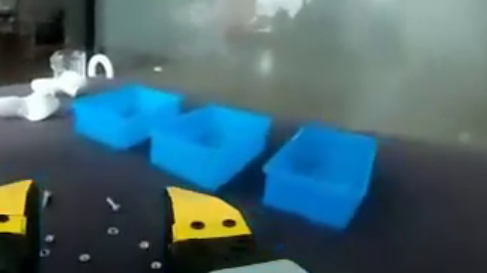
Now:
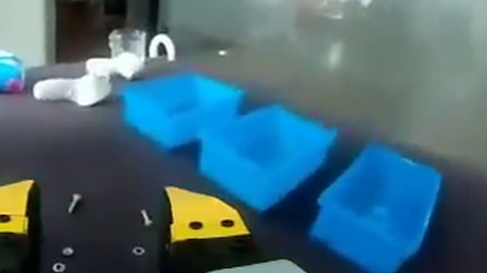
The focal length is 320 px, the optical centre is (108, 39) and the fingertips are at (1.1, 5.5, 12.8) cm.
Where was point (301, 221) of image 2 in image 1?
[252, 192]
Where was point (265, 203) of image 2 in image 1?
[217, 182]
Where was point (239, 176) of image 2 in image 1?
[191, 164]
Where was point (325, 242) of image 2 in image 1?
[275, 205]
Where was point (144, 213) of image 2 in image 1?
[110, 200]
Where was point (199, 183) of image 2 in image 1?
[154, 174]
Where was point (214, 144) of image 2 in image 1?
[164, 140]
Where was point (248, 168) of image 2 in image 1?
[198, 157]
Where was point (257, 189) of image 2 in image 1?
[209, 173]
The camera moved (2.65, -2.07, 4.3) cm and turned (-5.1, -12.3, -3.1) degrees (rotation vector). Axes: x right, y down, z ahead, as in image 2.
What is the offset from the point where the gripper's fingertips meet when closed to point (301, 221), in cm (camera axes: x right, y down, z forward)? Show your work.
Match in image 1: (252, 192)
Lens distortion: too large to triangulate
Estimated depth ≈ 24.5 cm
Right of the camera ≈ 19.9 cm
Down from the camera ≈ 18.8 cm
From the fingertips = (right, down, depth) − fingertips = (19.9, 18.8, 24.5) − (1.1, 5.5, 12.8) = (18.8, 13.3, 11.7) cm
Between the fingers? no
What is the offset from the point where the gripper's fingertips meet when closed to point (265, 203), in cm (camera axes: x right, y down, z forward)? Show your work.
Match in image 1: (217, 182)
Lens distortion: too large to triangulate
Estimated depth ≈ 26.8 cm
Right of the camera ≈ 16.1 cm
Down from the camera ≈ 16.9 cm
From the fingertips = (right, down, depth) − fingertips = (16.1, 16.9, 26.8) − (1.1, 5.5, 12.8) = (15.0, 11.4, 14.0) cm
Between the fingers? no
